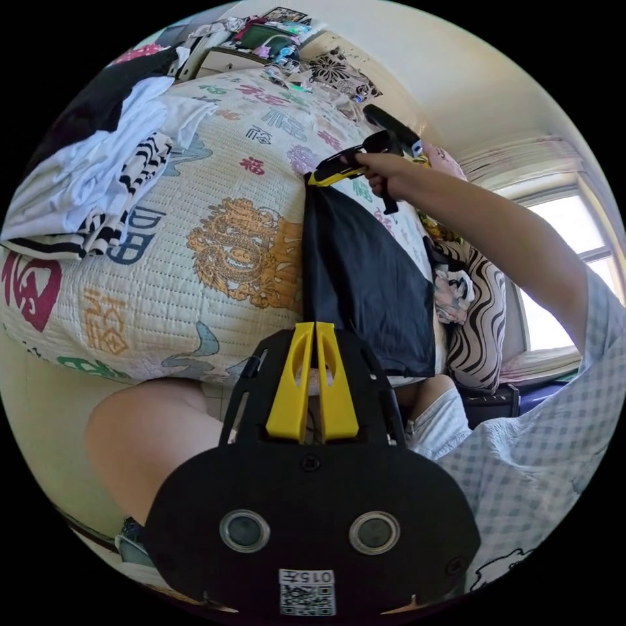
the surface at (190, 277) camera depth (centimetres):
19.6
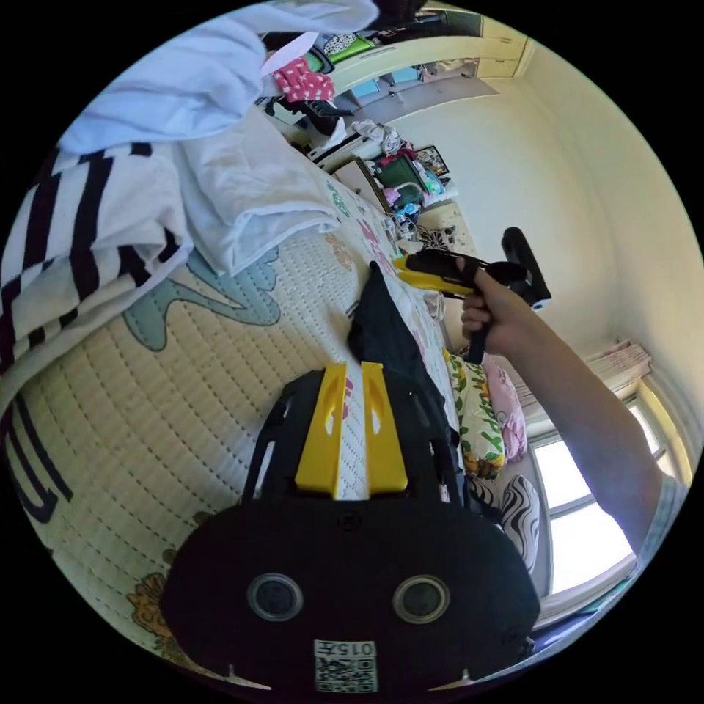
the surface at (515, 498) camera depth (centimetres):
95.5
